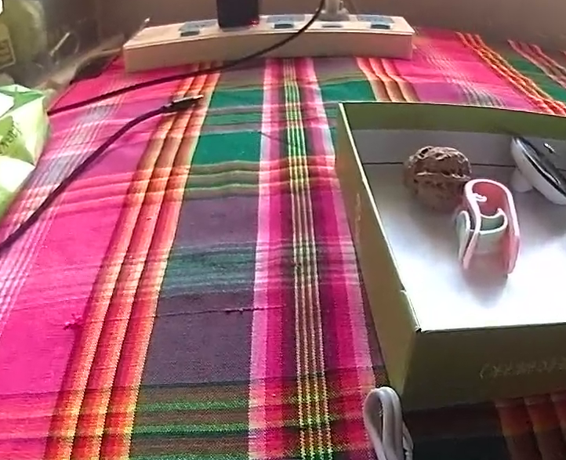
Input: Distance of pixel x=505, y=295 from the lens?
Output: 16.5 cm
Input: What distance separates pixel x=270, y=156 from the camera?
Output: 25.6 cm
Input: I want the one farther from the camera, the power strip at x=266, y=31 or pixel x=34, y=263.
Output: The power strip at x=266, y=31
